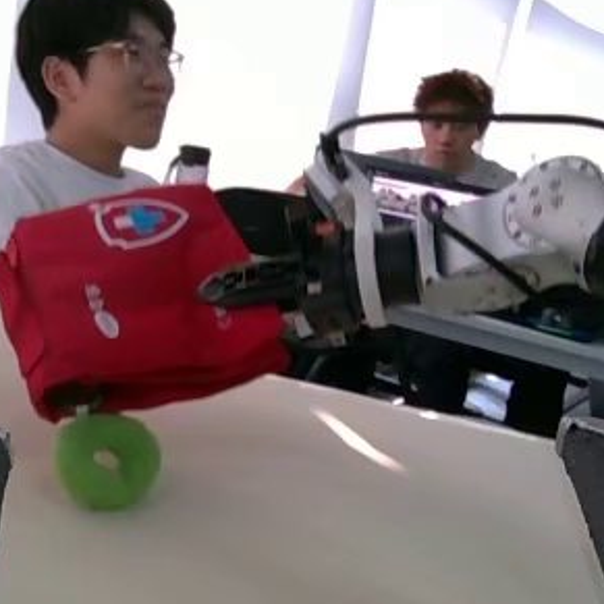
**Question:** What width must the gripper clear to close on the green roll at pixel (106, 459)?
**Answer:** My estimate is 5.7 cm.

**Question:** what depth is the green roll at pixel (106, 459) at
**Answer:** 45.1 cm.

